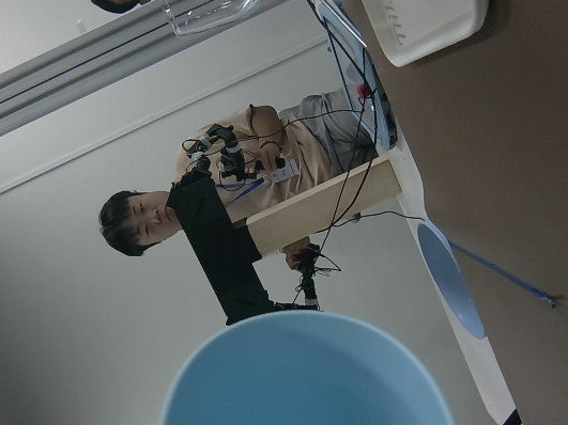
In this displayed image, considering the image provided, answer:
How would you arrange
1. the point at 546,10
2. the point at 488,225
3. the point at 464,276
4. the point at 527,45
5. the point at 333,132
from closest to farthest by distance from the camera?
the point at 546,10, the point at 527,45, the point at 488,225, the point at 464,276, the point at 333,132

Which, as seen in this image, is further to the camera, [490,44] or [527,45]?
[490,44]

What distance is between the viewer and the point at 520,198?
1.337ft

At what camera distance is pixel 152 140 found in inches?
96.91

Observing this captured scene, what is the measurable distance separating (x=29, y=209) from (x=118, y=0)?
1.430 metres

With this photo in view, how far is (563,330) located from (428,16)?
0.295 meters

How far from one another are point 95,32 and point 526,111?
0.475 meters

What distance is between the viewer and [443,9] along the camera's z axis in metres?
0.381

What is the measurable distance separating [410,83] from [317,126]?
1.034m

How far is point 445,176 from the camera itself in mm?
559

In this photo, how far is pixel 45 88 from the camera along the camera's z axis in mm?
579

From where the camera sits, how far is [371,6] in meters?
0.507

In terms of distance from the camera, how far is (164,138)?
246.4 centimetres

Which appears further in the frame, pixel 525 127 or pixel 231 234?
pixel 231 234

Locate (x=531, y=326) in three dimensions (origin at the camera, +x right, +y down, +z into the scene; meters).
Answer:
(0.252, 0.116, 0.517)

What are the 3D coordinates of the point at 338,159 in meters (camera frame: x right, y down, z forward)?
(0.168, -0.163, 1.536)

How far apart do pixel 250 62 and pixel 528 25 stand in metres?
2.264

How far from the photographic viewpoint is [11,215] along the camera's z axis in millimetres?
2466

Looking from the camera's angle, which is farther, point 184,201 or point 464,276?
point 184,201

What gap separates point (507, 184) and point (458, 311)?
1.571 feet

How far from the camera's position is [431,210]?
0.658 meters

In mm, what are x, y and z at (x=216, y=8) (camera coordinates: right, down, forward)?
(-56, -172, 413)

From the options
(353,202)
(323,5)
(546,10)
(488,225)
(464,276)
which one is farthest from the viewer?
(353,202)
